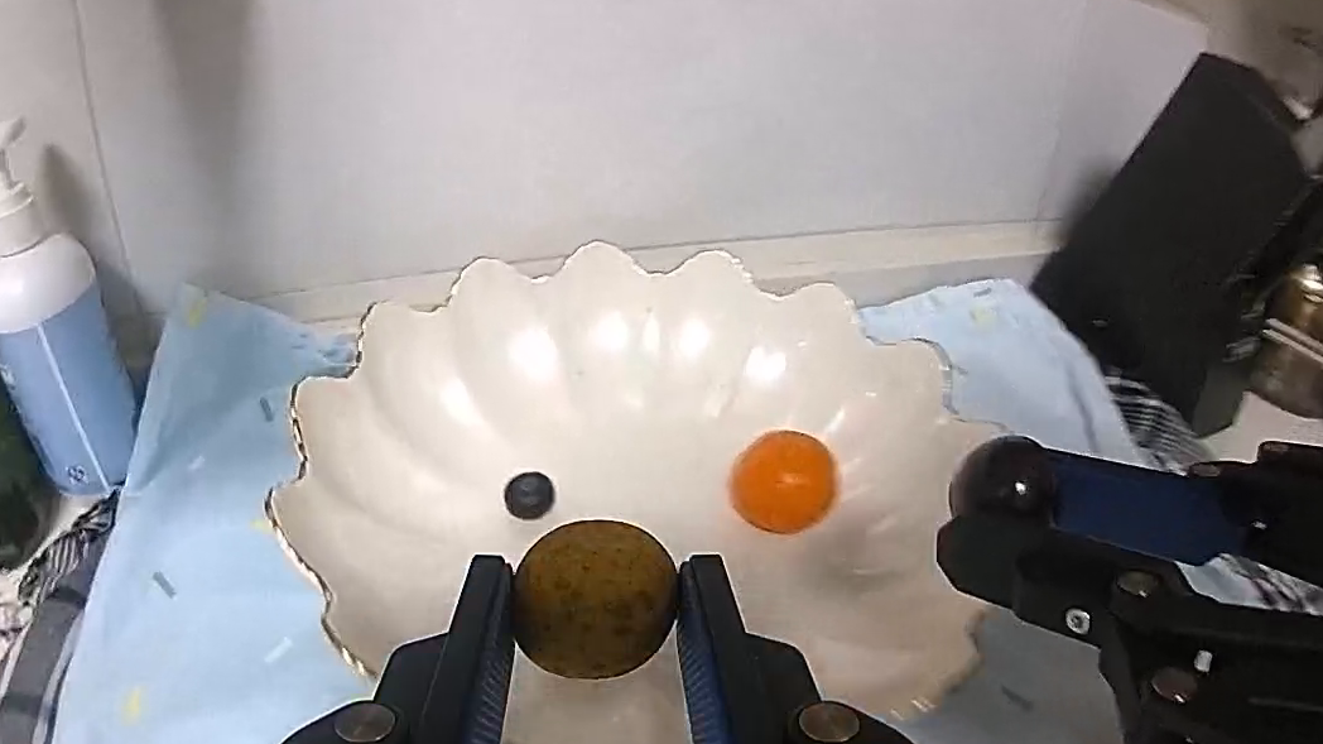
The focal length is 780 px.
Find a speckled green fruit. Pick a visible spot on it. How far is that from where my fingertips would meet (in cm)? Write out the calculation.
Where the fingertips would meet: pixel (592, 581), depth: about 13.1 cm
Speckled green fruit: pixel (595, 599), depth: about 11.2 cm
Ahead = object depth - fingertip depth = 11.2 - 13.1 = -1.9 cm
Right of the fingertips: about 0.1 cm
Down from the fingertips: about -0.2 cm
Straight-line distance = sqrt(ahead^2 + right^2 + down^2) = sqrt((-1.9)^2 + 0.1^2 + (-0.2)^2) = 1.9 cm
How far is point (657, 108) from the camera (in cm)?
37.9
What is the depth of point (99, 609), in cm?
26.9
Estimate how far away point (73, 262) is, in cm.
27.9
